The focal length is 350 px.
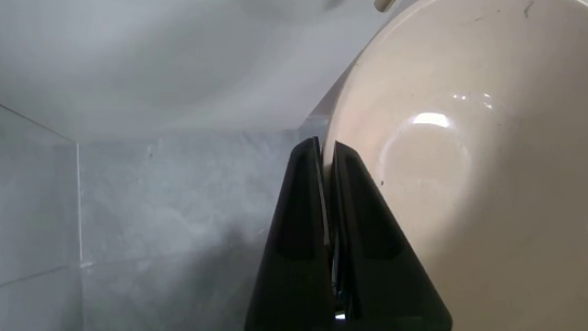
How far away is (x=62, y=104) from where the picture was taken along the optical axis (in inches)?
16.38

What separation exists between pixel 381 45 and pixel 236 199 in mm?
643

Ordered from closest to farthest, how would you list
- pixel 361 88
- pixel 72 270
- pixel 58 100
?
pixel 361 88 < pixel 58 100 < pixel 72 270

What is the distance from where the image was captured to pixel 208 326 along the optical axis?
2.327 feet

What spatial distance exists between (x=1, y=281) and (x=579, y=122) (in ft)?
1.95

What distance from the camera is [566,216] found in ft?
0.53

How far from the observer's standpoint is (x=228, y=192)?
2.424 feet

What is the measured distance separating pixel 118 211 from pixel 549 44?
718 millimetres

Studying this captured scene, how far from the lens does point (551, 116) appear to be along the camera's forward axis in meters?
0.16

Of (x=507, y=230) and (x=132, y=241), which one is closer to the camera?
(x=507, y=230)

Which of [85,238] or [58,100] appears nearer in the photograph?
[58,100]

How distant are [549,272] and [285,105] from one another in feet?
1.38

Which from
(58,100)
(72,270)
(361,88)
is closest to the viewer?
(361,88)

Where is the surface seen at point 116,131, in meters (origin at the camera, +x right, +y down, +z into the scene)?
(-0.283, -0.054, 0.562)

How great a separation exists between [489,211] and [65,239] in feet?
2.20

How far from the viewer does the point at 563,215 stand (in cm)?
16.1

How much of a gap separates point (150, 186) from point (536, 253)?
67.5 centimetres

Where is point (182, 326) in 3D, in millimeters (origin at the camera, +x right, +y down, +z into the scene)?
(-222, 319, 696)

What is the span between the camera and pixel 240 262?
2.393ft

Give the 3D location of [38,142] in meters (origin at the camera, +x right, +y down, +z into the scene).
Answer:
(-0.377, -0.034, 0.520)

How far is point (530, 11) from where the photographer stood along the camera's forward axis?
0.14 metres

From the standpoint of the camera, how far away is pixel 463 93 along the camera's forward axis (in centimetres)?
16.9

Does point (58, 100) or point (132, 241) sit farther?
point (132, 241)
